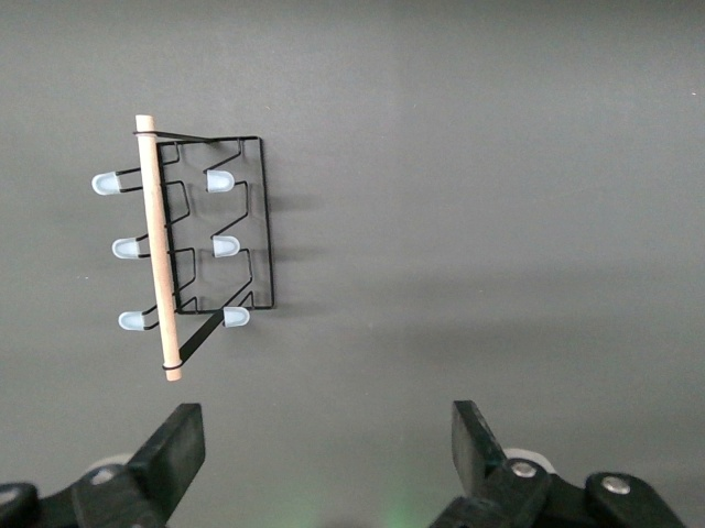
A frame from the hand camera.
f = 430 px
If I'm looking through this camera, how far away is the spot at pixel (518, 292)? A rough figure will do.
58 centimeters
80 centimeters — is the spot at pixel (685, 306) closer than that to the camera? Answer yes or no.
yes
From where this photo was taken, how far away is the spot at pixel (242, 355)? A rough figure will do.
60 centimeters
Tell me the distance from the camera to the spot at pixel (447, 185). A rough figure will do.
55 centimeters
For this image, is the camera closer to the spot at pixel (209, 418) or not, when compared with the spot at pixel (420, 110)? Answer yes or no.
no
Say the depth of the spot at pixel (689, 404). A rough figure will do.
62 centimeters
